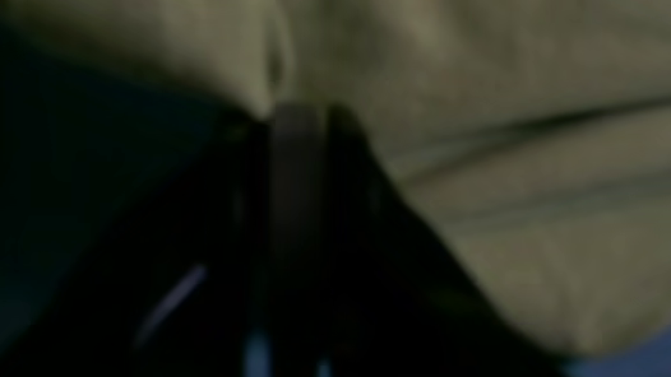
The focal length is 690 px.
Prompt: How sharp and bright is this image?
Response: Very blurry and dim

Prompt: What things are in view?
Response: Tan fabric-like material and a dark gripper-like shape

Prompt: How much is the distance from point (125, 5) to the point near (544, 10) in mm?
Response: 84 millimetres

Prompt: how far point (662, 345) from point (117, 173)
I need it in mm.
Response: 132 millimetres

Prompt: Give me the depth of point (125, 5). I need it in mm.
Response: 112 millimetres

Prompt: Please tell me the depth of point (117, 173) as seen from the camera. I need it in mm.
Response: 133 millimetres

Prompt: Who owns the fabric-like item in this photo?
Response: The photo can't show who owns it.

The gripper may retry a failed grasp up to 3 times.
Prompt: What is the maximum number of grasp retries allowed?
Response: 3 retries

